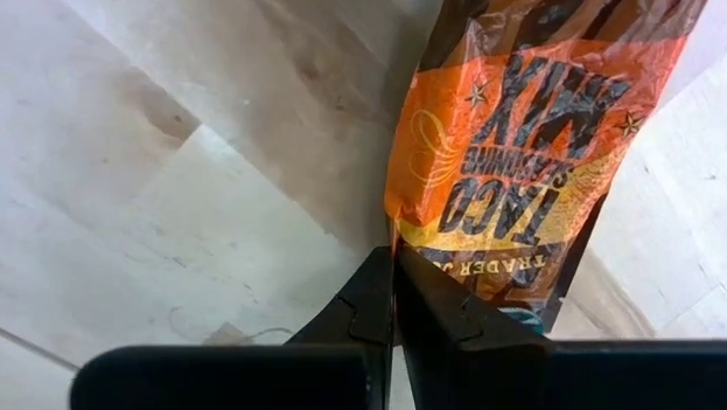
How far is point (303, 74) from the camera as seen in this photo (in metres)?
0.100

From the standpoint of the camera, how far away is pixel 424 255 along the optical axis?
10.7cm

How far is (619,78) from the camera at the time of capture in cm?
9.2

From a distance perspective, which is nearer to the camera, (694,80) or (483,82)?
(483,82)

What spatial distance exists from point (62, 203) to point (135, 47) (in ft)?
0.155

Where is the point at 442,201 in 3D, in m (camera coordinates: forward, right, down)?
(0.101, 0.021, -0.001)

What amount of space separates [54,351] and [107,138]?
7.1cm

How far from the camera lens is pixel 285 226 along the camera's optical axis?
0.373 ft

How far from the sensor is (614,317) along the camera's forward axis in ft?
0.480

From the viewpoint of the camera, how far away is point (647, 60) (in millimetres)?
90

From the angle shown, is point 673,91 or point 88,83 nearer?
point 88,83

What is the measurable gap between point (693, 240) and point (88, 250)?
0.204m

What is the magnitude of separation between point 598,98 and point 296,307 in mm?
104

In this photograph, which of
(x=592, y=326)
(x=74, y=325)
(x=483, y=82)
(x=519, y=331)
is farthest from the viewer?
(x=592, y=326)

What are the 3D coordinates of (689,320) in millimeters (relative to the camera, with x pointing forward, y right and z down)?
(153, 133, 47)

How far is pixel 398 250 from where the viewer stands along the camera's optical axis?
0.105 metres

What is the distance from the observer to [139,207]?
0.105 meters

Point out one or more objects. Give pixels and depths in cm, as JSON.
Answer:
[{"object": "orange packet", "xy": [524, 148], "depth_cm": 9.8}]
